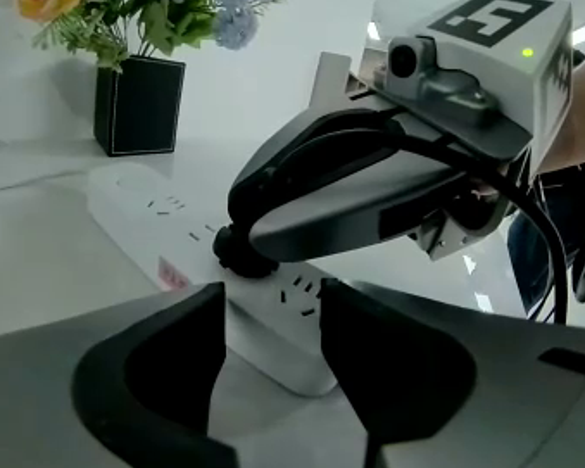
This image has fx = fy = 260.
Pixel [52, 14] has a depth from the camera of 0.072 m.
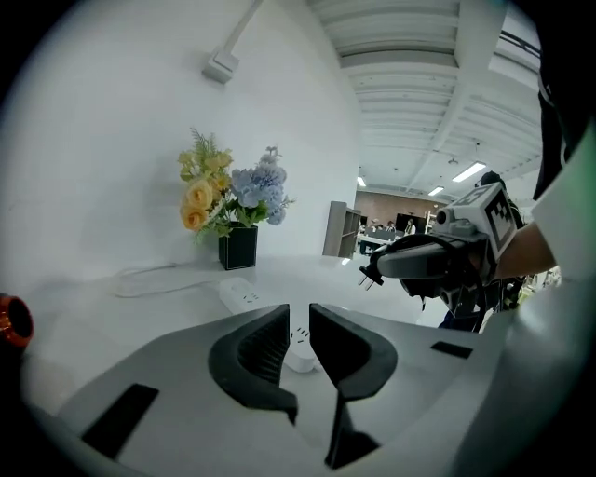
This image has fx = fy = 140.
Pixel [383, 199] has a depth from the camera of 3.904 m.
